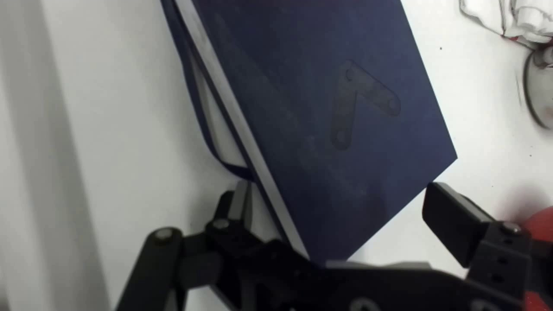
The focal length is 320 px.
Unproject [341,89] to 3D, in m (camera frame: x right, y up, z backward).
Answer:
(0.034, 0.035, -0.166)

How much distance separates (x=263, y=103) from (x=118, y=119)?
6.5 centimetres

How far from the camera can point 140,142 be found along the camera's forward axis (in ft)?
0.479

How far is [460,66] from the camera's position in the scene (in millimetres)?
273

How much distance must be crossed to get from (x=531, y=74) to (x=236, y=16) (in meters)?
0.326

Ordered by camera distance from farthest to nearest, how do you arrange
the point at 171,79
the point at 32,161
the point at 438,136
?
the point at 438,136 > the point at 171,79 > the point at 32,161

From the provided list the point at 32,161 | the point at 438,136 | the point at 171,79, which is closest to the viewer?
the point at 32,161

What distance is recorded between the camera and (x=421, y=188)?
0.192 meters

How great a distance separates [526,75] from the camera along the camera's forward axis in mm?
324

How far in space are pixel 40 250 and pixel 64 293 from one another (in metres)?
0.020

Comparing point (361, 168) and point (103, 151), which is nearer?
point (103, 151)

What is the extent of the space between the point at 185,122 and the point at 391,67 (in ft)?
0.398

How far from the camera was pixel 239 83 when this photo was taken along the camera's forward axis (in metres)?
0.138

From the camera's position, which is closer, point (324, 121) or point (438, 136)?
point (324, 121)

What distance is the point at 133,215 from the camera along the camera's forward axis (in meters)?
0.143

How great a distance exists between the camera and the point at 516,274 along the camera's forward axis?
0.282 ft

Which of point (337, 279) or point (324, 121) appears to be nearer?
point (337, 279)

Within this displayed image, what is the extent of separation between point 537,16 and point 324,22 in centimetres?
25.9

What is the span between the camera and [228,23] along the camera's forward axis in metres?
0.137

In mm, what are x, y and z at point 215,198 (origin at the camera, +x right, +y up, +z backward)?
(-31, -21, -162)

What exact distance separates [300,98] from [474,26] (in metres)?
0.231

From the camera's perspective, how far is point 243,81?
0.456 feet

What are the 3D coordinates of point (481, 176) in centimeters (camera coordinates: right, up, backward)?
(17.8, -1.7, -27.7)
